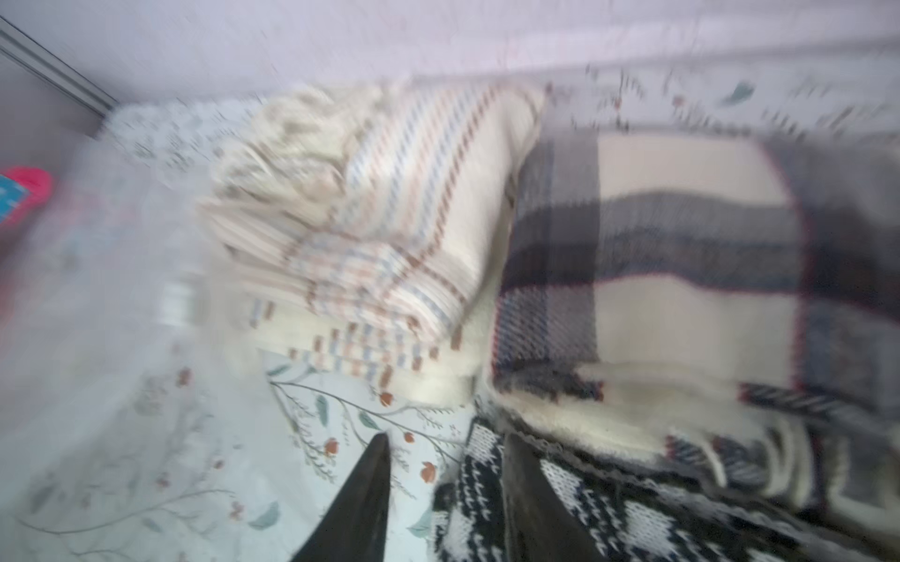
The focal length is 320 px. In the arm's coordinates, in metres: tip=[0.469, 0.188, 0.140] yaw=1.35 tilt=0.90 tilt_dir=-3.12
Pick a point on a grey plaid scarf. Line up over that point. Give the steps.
Grey plaid scarf: at (682, 252)
Going straight down, the gripper lands at: (492, 440)
Gap right in the image: about 0.101 m
Gap up in the image: about 0.081 m
Image right, in the arm's axes = (cos(yaw), sin(yaw)) = (cos(1.35), sin(1.35)) = (0.219, 0.976)
Image up, in the arm's axes = (-sin(yaw), cos(yaw)) = (-0.976, 0.219)
Move = gap right * image right + gap up * image up = 0.101 * (0.219, 0.976) + 0.081 * (-0.976, 0.219) = (-0.057, 0.116) m
Goal = tip + move = (0.469, 0.188) + (-0.057, 0.116) = (0.412, 0.304) m
Length of the move = sqrt((-0.057)^2 + 0.116^2) = 0.129 m
Lined up before moving (within 0.02 m)? 0.129 >= 0.02, so no
